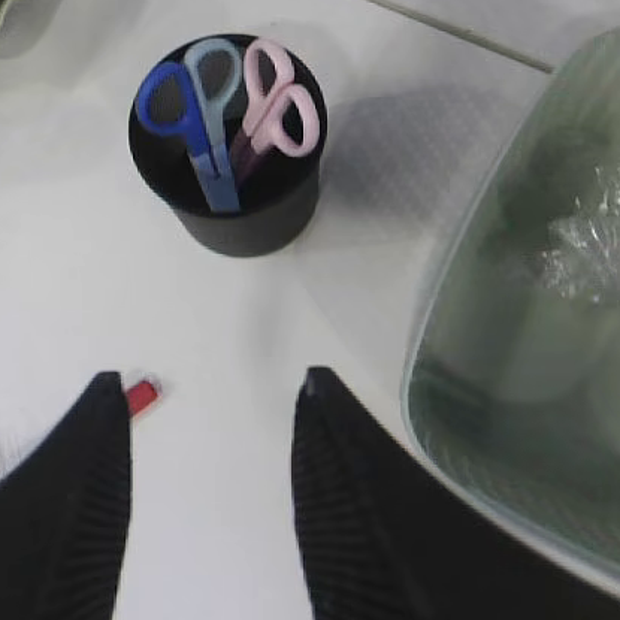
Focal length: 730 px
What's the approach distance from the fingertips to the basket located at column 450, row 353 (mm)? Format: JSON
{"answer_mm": 207}
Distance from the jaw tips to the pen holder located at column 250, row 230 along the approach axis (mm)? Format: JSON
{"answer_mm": 194}
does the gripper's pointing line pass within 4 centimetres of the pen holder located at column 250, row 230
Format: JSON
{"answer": false}
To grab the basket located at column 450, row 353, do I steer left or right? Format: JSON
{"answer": "right"}
